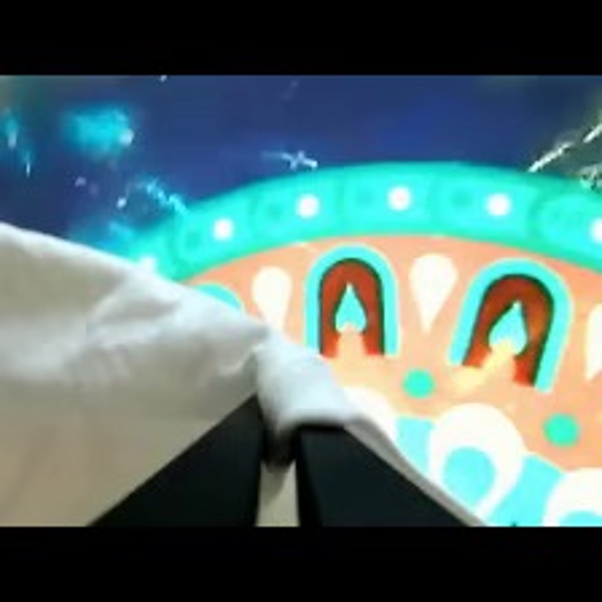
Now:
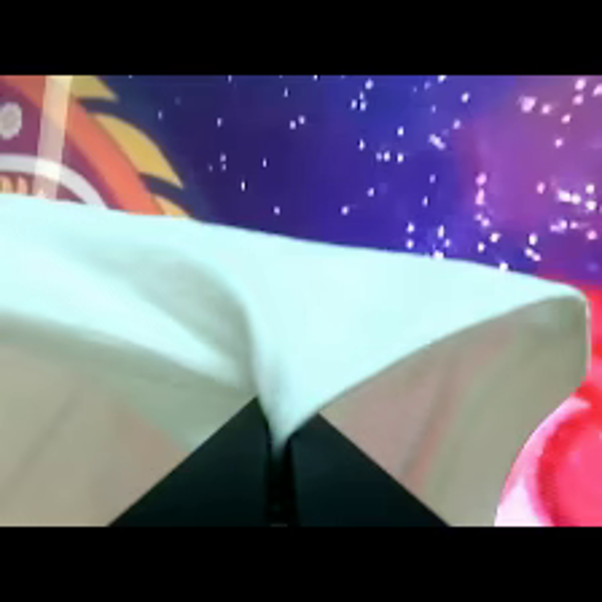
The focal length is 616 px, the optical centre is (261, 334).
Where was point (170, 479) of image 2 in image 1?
on the gripper
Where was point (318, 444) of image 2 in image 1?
on the gripper
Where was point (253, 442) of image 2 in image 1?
on the gripper
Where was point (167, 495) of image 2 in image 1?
on the gripper
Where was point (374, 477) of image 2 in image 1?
on the gripper
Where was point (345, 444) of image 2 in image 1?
on the gripper
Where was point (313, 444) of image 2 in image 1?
on the gripper
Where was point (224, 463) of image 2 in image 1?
on the gripper
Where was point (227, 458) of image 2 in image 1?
on the gripper
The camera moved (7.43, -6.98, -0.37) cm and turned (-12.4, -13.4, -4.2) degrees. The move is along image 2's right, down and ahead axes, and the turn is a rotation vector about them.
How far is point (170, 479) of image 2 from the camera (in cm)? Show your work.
In image 1: it moves with the camera, so can't triangulate
Estimated depth ≈ 11.2 cm
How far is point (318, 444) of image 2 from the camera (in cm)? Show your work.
In image 1: it moves with the camera, so can't triangulate
Estimated depth ≈ 12.9 cm
